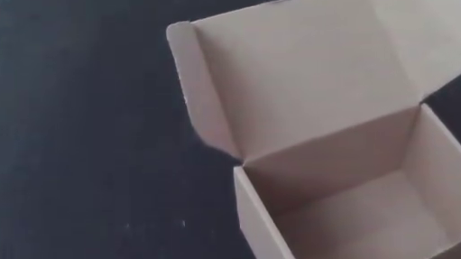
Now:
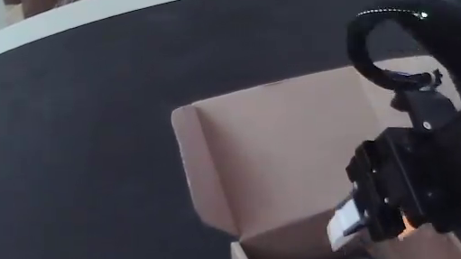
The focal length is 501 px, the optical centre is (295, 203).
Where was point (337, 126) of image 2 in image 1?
[347, 44]
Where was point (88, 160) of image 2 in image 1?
[85, 95]
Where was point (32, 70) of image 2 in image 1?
[28, 14]
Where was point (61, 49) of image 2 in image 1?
out of view
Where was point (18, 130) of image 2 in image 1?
[13, 72]
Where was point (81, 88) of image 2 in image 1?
[78, 26]
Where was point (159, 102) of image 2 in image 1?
[158, 33]
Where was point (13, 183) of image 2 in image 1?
[6, 125]
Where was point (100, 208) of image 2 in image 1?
[96, 142]
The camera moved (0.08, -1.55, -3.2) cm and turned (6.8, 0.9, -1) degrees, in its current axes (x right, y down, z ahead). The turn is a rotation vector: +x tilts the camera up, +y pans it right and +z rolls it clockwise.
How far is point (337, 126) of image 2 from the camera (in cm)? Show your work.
Match in image 1: (347, 44)
Lens distortion: too large to triangulate
Depth by eye ≈ 43.1 cm
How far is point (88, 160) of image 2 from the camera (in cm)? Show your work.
Match in image 1: (85, 95)
Lens distortion: too large to triangulate
Depth by eye ≈ 56.6 cm
